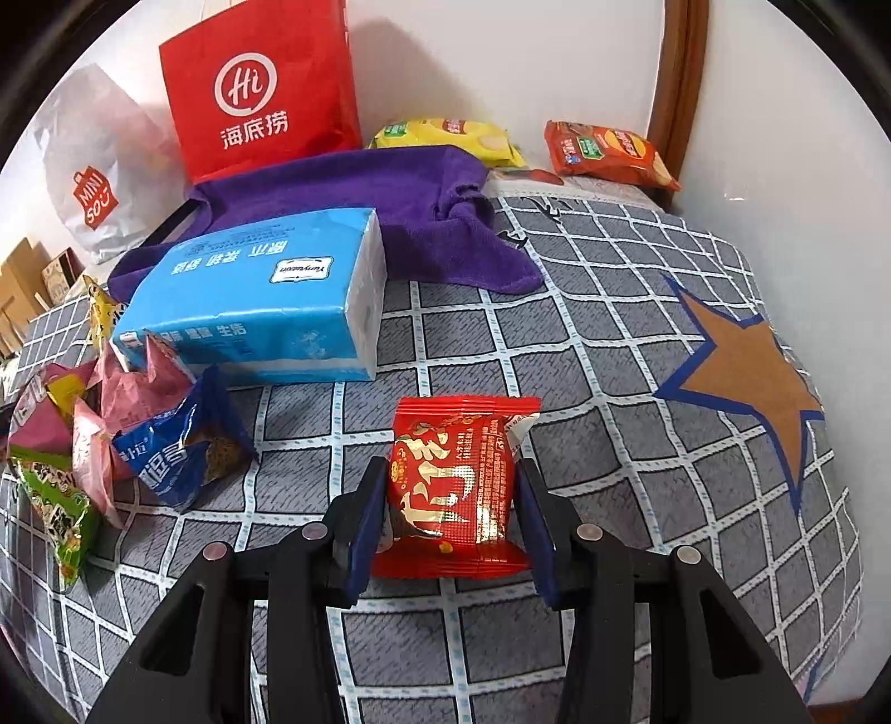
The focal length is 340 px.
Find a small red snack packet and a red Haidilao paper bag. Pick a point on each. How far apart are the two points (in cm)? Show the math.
Small red snack packet: at (450, 491), depth ≈ 9.9 cm
Red Haidilao paper bag: at (295, 104), depth ≈ 25.9 cm
Gap in the image plane ≈ 38.0 cm
Depth gap = 25.9 - 9.9 = 16.0 cm
Distance = √(gap in the image plane² + depth gap²) = √(38.0² + 16.0²) = 41.2 cm
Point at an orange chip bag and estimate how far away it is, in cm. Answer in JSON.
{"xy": [611, 154], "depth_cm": 34.9}
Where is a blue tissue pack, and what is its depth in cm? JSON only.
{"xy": [279, 300], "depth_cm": 12.5}
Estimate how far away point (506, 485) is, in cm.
9.9
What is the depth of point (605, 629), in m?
0.046
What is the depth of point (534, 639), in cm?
9.7
